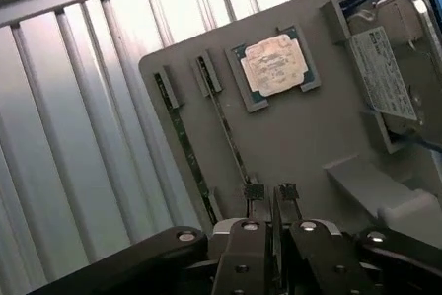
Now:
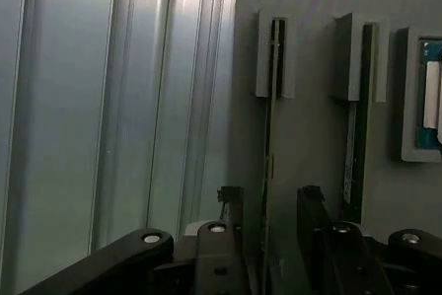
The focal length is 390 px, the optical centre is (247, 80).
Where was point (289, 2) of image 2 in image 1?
[165, 58]
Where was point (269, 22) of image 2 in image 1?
[153, 76]
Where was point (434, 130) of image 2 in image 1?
[258, 91]
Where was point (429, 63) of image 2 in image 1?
[241, 60]
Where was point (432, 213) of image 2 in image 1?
[283, 131]
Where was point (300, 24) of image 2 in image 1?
[175, 66]
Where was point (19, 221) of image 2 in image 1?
[83, 221]
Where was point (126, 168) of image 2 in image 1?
[123, 173]
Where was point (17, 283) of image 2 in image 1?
[95, 252]
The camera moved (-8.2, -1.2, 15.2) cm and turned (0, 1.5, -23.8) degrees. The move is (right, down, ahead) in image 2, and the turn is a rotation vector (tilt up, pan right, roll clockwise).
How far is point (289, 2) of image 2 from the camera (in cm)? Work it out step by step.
Match in image 1: (165, 58)
Lens distortion: small
With the camera's turn undone = (165, 58) rotated by (0, -1.5, 23.8) degrees = (171, 24)
Shift in x = 171 − 289 = -118 px
Pixels from centre = 171 − 247 = -76 px
Depth = (focal length × move right − pixels from centre × move ahead) / shift = (390 × (-8.2) − (-76) × 15.2) / (-118) = (-3198 − (-1155.2)) / (-118) = -2042.8 / (-118) = 17.3 cm
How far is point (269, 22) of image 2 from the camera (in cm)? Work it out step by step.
Match in image 1: (153, 76)
Lens distortion: small
With the camera's turn undone = (153, 76) rotated by (0, -1.5, 23.8) degrees = (152, 36)
Shift in x = 152 − 269 = -117 px
Pixels from centre = 152 − 247 = -95 px
Depth = (focal length × move right − pixels from centre × move ahead) / shift = (390 × (-8.2) − (-95) × 15.2) / (-117) = (-3198 − (-1444)) / (-117) = -1754 / (-117) = 15.0 cm
